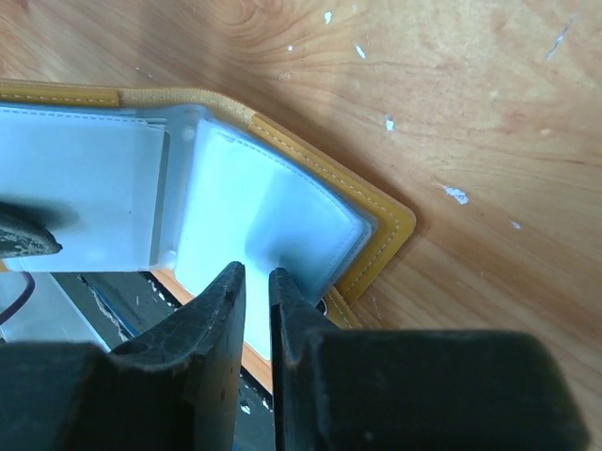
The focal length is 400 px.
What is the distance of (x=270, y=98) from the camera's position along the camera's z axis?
136mm

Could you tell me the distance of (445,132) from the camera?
105 millimetres

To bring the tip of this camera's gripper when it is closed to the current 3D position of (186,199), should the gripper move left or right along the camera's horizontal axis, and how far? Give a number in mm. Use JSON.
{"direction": "left", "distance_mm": 29}

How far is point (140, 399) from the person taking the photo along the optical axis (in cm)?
4.6

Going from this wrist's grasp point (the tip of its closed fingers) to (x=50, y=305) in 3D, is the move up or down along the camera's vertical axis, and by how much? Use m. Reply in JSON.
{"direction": "down", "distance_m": 0.071}

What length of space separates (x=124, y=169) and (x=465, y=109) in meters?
0.109

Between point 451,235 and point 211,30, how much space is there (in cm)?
10.8

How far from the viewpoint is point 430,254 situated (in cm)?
11.9

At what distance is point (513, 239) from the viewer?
4.06 inches

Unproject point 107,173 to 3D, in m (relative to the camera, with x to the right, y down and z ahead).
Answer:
(-0.069, -0.019, 0.138)

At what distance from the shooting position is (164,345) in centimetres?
7.3

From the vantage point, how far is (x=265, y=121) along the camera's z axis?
127 millimetres

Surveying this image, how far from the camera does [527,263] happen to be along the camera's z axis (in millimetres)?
103

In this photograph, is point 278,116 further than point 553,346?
Yes

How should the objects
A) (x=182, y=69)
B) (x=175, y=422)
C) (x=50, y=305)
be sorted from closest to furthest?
1. (x=175, y=422)
2. (x=182, y=69)
3. (x=50, y=305)

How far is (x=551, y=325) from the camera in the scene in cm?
10.4

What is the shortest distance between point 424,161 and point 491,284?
0.122 ft

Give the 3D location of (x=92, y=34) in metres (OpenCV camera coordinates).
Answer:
(-0.105, -0.097, 0.194)

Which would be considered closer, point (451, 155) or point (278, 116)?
point (451, 155)

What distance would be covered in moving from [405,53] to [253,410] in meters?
0.189

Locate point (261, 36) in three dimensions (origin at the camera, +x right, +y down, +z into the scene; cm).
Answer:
(-1.3, -6.2, 13.0)

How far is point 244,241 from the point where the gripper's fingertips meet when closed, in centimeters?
1.2

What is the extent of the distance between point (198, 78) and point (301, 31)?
0.054 m

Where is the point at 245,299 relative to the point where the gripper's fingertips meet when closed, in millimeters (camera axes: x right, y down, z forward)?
(-4, 10, 1)

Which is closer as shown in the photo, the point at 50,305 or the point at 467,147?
the point at 467,147

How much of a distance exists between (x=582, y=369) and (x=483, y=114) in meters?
0.067

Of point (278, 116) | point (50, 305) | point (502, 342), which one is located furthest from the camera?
point (50, 305)
